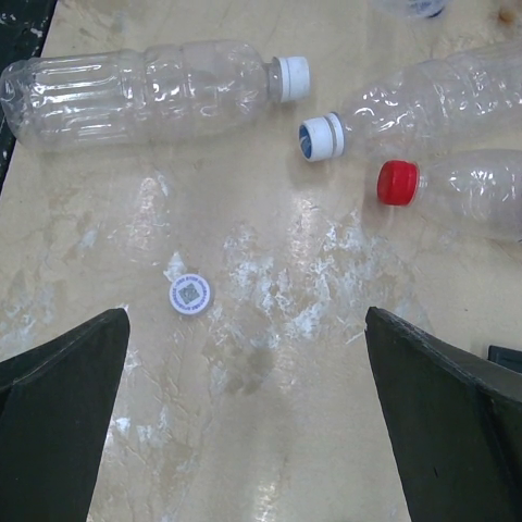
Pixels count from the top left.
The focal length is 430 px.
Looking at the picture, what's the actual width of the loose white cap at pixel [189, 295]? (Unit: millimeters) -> about 29 mm
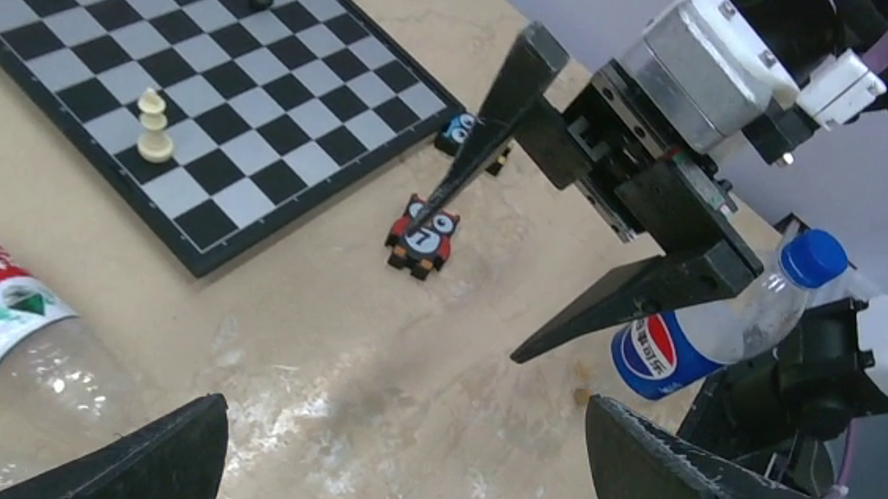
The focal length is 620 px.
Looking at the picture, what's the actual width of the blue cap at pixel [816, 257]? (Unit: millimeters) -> about 34 mm
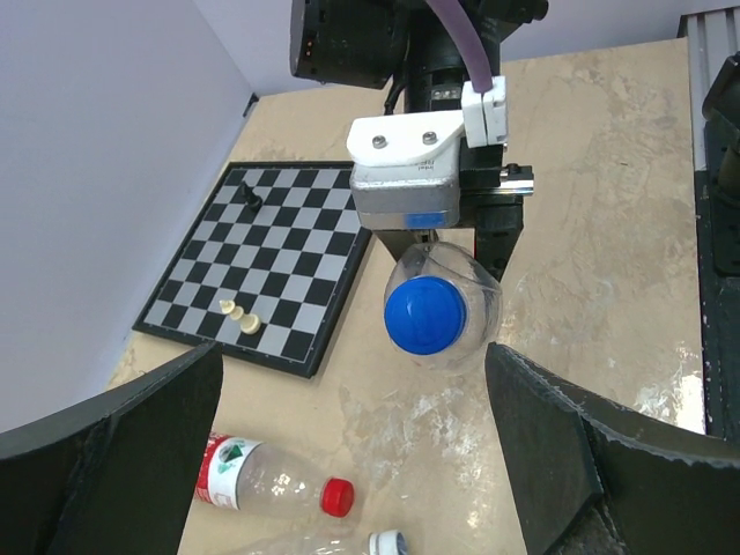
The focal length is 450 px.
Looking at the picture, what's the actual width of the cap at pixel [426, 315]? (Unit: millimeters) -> about 31 mm
